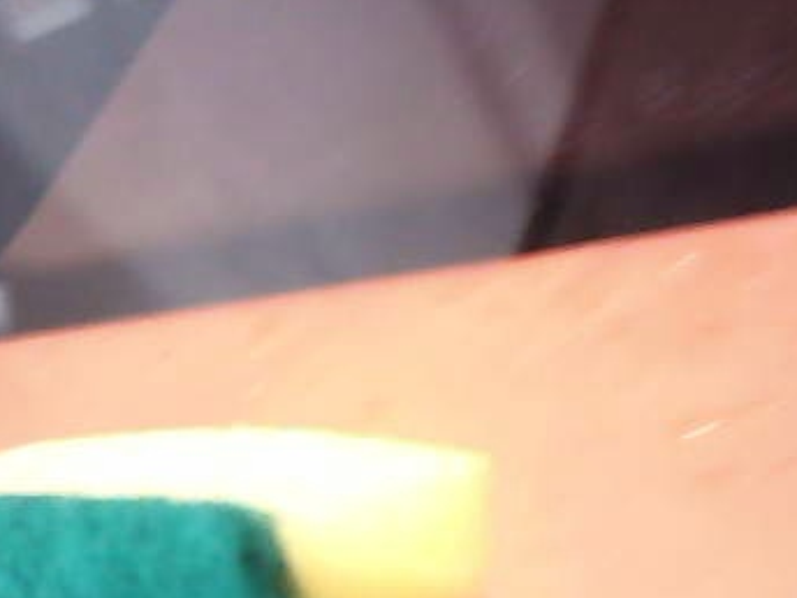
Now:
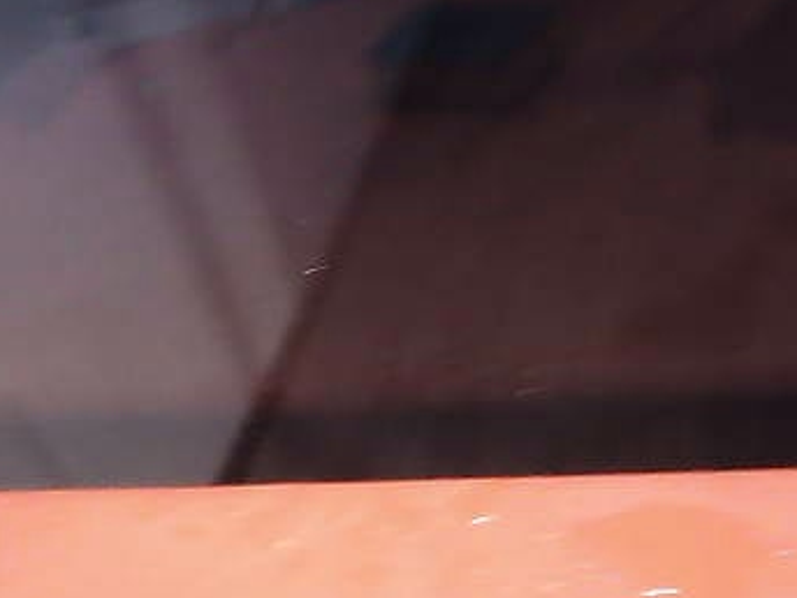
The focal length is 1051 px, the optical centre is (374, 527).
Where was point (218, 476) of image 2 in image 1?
[518, 247]
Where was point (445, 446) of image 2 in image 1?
[784, 179]
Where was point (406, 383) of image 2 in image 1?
[728, 115]
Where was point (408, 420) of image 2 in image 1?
[735, 157]
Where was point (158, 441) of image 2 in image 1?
[454, 223]
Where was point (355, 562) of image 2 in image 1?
[690, 318]
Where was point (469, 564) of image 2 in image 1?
out of view
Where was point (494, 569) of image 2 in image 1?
out of view
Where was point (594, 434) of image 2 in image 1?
out of view
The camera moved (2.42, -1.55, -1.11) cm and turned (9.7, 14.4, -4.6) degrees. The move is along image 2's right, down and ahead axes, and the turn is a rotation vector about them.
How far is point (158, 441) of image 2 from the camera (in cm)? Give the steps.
In image 1: (454, 223)
Lens distortion: small
With the camera's turn undone = (454, 223) rotated by (-9.7, -14.4, 4.6) degrees = (206, 404)
Parallax in x = 206 − 158 = 48 px
Pixels from centre = 206 − 374 = -168 px
Depth = (focal length × move right − pixels from centre × move ahead) ÷ parallax = (1051 × 2.42 − (-168) × (-1.11)) ÷ 48 = (2543.42 − 186.48) ÷ 48 = 2356.94 ÷ 48 = 49.1 cm
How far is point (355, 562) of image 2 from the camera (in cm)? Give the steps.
In image 1: (690, 318)
Lens distortion: small
With the camera's turn undone = (690, 318) rotated by (-9.7, -14.4, 4.6) degrees = (421, 518)
Parallax in x = 421 − 355 = 66 px
Pixels from centre = 421 − 374 = 47 px
Depth = (focal length × move right − pixels from centre × move ahead) ÷ parallax = (1051 × 2.42 − 47 × (-1.11)) ÷ 66 = (2543.42 − (-52.17)) ÷ 66 = 2595.59 ÷ 66 = 39.3 cm
